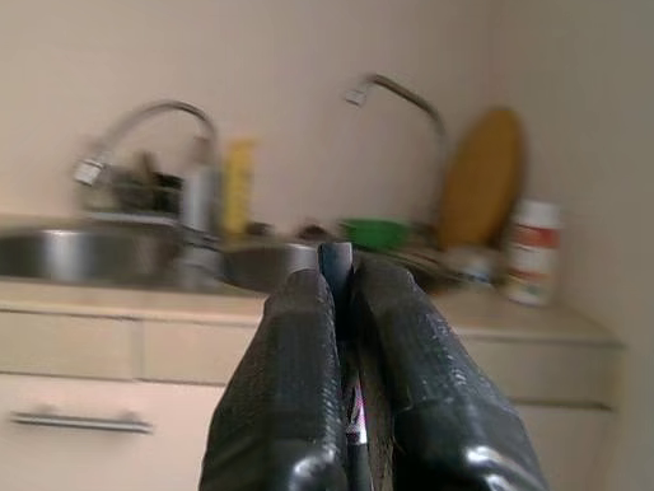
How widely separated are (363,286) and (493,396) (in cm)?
2.9

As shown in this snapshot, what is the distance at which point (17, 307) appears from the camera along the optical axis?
541 mm

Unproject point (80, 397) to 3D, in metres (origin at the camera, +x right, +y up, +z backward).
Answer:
(-0.285, -0.176, -0.576)

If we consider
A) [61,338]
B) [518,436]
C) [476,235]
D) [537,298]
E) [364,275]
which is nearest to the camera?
[518,436]

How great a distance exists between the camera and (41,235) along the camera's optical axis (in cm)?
92.9

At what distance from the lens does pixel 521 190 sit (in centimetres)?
87.8

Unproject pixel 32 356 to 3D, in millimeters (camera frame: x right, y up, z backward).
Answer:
(-331, -125, -556)

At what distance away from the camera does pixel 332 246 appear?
3.96 inches

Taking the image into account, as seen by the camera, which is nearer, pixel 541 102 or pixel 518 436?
pixel 518 436

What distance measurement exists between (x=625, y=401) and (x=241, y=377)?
656mm

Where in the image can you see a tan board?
[482,177]

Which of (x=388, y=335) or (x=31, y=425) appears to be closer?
(x=388, y=335)

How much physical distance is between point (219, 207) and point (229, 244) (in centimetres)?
10.5

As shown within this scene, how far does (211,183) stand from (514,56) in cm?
60.6

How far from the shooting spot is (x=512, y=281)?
2.423 feet

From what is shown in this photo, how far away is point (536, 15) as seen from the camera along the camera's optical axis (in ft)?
2.884

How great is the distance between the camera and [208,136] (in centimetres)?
107.1

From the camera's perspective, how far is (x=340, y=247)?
100 millimetres
